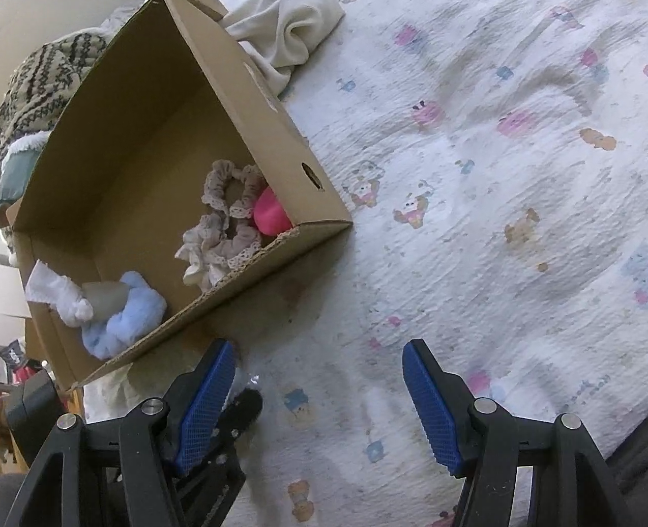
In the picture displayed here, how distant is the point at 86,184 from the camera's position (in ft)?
0.798

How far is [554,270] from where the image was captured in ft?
0.392

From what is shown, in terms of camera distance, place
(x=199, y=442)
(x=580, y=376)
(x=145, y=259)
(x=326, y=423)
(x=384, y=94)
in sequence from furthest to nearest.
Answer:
(x=145, y=259), (x=384, y=94), (x=326, y=423), (x=580, y=376), (x=199, y=442)

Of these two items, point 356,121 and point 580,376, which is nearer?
point 580,376

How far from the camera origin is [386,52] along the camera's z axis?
200 millimetres

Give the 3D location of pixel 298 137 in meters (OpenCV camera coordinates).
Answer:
(-0.017, -0.082, 0.192)

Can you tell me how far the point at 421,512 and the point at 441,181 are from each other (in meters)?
0.179

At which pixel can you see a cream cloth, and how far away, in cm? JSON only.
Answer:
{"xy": [288, 24], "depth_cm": 20.0}

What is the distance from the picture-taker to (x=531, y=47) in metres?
0.139

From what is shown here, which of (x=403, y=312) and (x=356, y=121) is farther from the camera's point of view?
(x=356, y=121)

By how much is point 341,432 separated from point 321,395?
0.081ft

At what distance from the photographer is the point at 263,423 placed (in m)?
0.187

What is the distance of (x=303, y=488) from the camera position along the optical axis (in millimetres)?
156

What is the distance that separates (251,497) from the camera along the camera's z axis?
17.3 cm

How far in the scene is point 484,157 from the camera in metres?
0.153

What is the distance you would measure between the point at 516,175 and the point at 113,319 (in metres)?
0.304

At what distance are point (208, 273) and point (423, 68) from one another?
0.700 feet

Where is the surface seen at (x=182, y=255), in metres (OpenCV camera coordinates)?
(-0.101, -0.006, 0.209)
